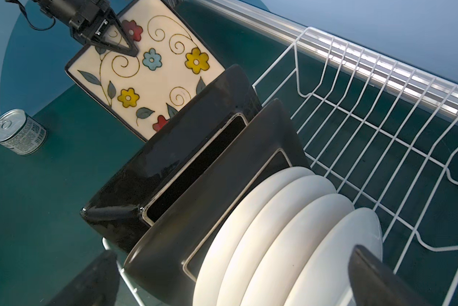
Within 4 cm, is the end effector aimed at the round plate @ (x=224, y=243)? Write 1 for yes and 0 for no. 0
gripper pushed 10 cm where it points... still short of the round plate @ (x=224, y=243)? Write 1 for yes and 0 for no. 0
